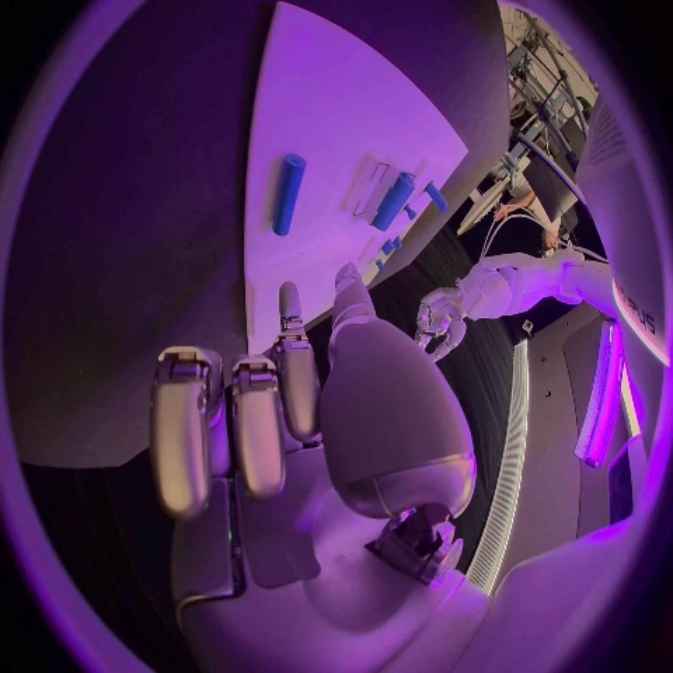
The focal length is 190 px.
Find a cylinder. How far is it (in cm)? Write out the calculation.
Pixel: (288, 191)
Endpoints: (280, 234), (296, 154)
Apparent size = sqrt((296 - 280)**2 + (234 - 154)**2) = 82 px
Physical size ~ 4.8 cm
Depth = focal length * physical size / apparent size = 190 * 4.8 / 82 = 11.1 cm
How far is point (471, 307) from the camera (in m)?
0.34
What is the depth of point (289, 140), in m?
0.09
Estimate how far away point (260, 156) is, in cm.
8.9
